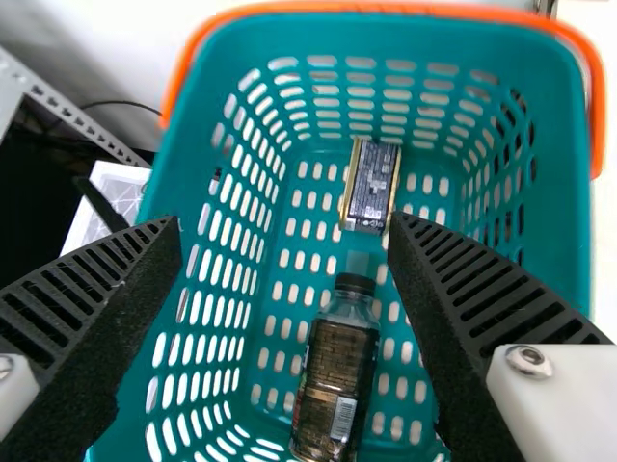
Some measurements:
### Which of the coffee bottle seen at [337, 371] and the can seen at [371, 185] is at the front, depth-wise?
It looks like the coffee bottle is nearer.

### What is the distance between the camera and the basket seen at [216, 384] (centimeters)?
The camera is 35.2 centimeters from the basket seen at [216, 384].

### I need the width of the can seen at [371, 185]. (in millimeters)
Something like 50 millimeters.

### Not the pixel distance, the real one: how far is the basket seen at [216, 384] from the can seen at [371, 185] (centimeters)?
About 24.6 centimeters, straight-line.

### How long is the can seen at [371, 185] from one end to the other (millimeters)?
Approximately 95 millimeters.

